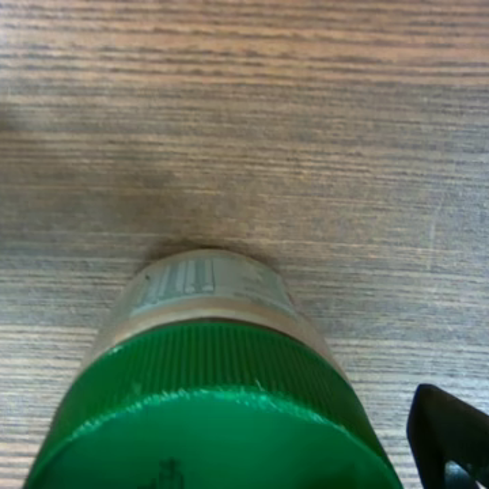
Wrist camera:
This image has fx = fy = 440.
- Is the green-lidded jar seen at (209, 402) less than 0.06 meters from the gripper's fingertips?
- yes
